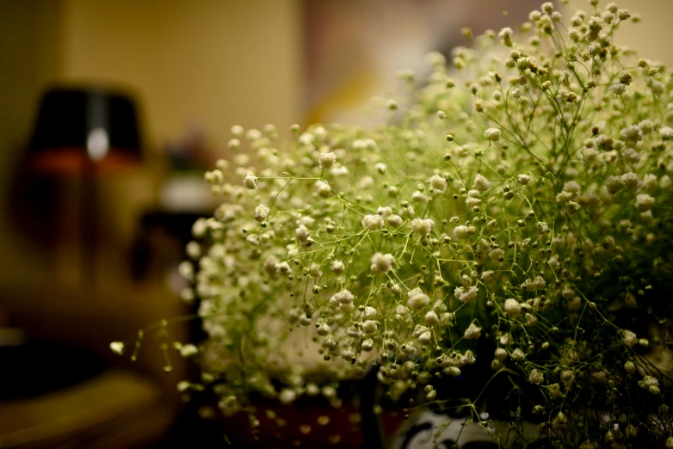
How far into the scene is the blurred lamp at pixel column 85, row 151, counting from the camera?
7.1ft
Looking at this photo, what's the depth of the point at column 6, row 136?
8.0ft
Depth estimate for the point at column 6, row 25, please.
7.9ft
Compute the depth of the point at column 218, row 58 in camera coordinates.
8.9ft
